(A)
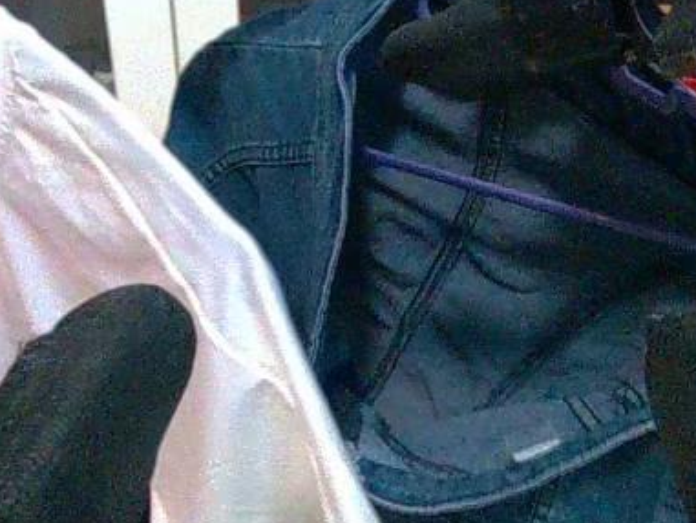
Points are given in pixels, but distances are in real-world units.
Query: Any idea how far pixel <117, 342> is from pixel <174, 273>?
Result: They're about 164 mm apart.
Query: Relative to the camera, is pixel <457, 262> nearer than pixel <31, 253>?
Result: No.
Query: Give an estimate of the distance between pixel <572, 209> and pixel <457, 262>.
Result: Looks like 70 mm.
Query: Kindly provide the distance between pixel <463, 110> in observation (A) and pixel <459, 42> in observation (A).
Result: My estimate is 114 mm.
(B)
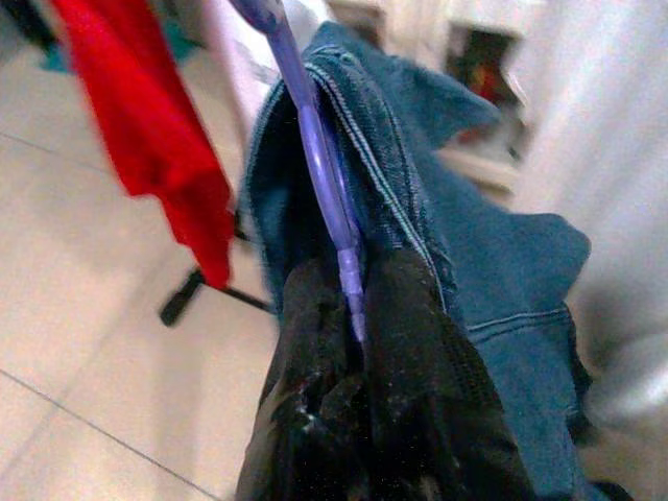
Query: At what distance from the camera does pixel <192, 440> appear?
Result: I'd estimate 731 mm.
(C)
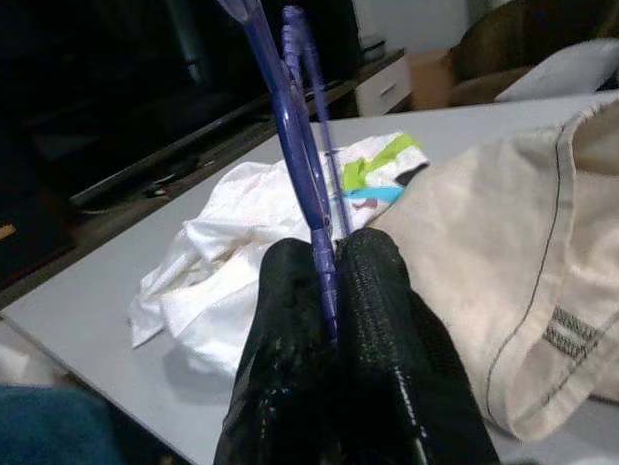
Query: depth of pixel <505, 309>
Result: Estimated at 211 mm.
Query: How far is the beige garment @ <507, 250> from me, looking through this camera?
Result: 227 mm.
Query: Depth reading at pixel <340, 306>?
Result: It's roughly 71 mm from the lens.
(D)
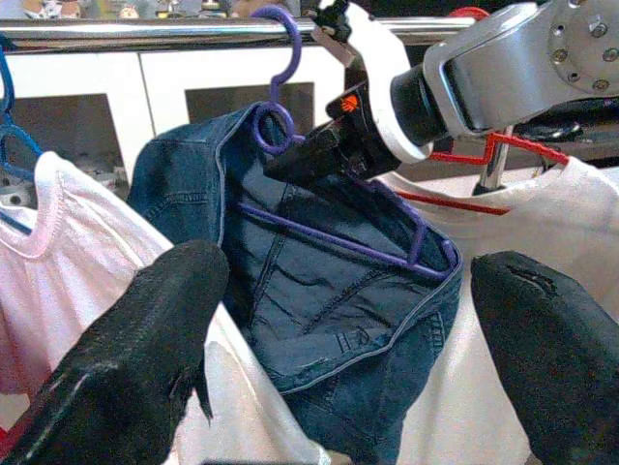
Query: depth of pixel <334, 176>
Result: 302 mm, roughly.
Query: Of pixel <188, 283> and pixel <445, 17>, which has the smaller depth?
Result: pixel <188, 283>
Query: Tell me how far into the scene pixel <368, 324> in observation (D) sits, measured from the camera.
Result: 321 mm or so.
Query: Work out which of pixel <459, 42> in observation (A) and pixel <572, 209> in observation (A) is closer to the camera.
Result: It's pixel <459, 42> in observation (A).
